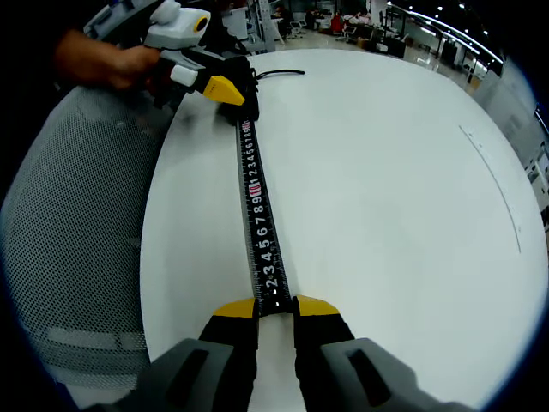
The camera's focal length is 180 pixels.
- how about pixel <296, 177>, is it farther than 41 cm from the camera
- nope
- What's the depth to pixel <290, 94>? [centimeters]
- 25.1 cm
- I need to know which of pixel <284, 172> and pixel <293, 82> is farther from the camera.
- pixel <293, 82>
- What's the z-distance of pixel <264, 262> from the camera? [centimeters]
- 12.8 cm
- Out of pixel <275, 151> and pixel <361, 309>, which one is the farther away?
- pixel <275, 151>
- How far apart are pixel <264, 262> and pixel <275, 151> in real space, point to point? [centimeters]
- 12.3 cm
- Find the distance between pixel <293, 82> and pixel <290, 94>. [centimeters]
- 5.4 cm
